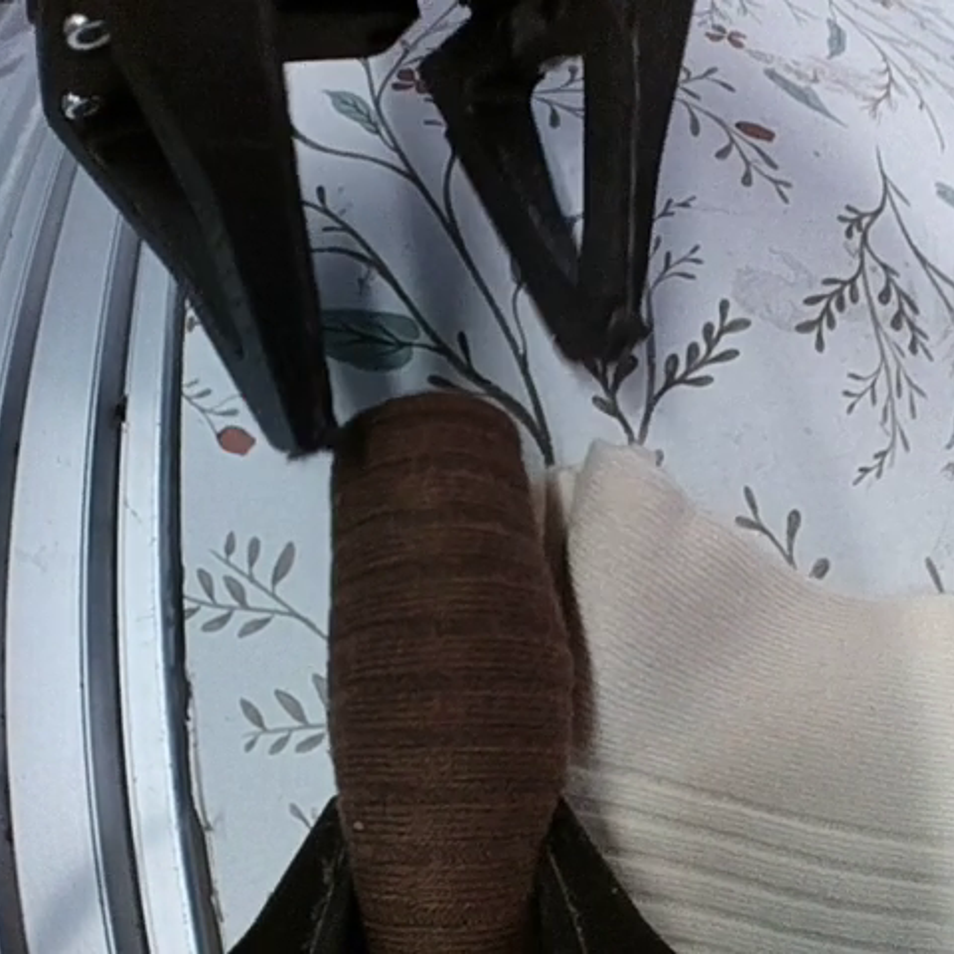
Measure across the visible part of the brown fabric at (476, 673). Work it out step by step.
Physical span ≈ 3.1 cm
Edges: (328, 673), (571, 673)
Apparent span = 571 - 328 = 243 px
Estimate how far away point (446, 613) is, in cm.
8.0
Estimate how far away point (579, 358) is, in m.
0.130
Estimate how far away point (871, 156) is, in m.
0.150
